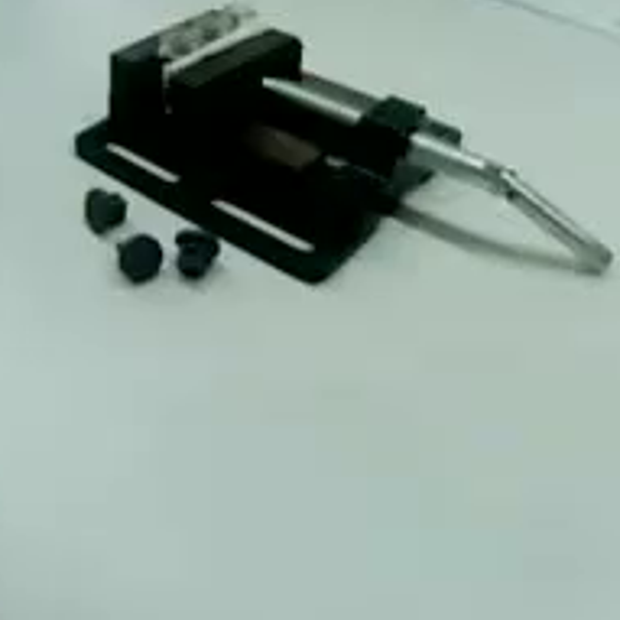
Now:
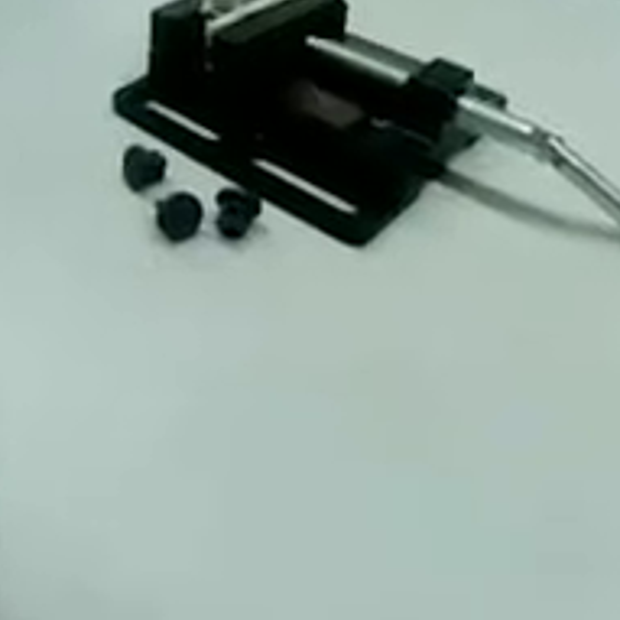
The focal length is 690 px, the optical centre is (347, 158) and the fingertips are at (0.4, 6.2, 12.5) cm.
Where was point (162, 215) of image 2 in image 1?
[123, 257]
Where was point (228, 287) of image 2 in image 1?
[192, 323]
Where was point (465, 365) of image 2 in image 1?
[425, 395]
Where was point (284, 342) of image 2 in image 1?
[246, 377]
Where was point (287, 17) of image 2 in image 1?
[244, 59]
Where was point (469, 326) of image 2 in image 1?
[427, 358]
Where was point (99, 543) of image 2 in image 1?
[78, 568]
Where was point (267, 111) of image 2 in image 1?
[226, 152]
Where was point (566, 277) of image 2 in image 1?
[527, 306]
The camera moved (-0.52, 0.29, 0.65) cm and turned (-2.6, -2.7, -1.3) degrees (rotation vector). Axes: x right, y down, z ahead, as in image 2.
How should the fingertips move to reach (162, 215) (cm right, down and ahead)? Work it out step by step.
Match in image 1: (123, 257)
Lens distortion: small
With the camera's turn undone = (123, 257) rotated by (2.6, 2.7, 1.3) degrees = (158, 219)
Parallax in x = 158 − 162 = -4 px, too small to triangulate
Estimated depth ≈ 24.9 cm
Right of the camera ≈ -6.9 cm
Down from the camera ≈ 2.1 cm
From the fingertips = (right, down, depth) − fingertips = (-6.9, 2.1, 24.9) − (0.4, 6.2, 12.5) = (-7.3, -4.1, 12.4) cm
Between the fingers? no
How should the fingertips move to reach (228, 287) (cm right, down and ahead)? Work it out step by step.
Match in image 1: (192, 323)
Lens distortion: small
With the camera's turn undone = (192, 323) rotated by (2.6, 2.7, 1.3) degrees = (224, 286)
Parallax in x = 224 − 228 = -4 px, too small to triangulate
Estimated depth ≈ 23.8 cm
Right of the camera = (x − centre x) × depth ÷ focal length = (228 − 347) × 23.8 ÷ 690 = -4.1 cm
Down from the camera = (y − centre y) × depth ÷ focal length = (287 − 158) × 23.8 ÷ 690 = 4.4 cm
From the fingertips = (right, down, depth) − fingertips = (-4.1, 4.4, 23.8) − (0.4, 6.2, 12.5) = (-4.5, -1.8, 11.3) cm
Between the fingers? no
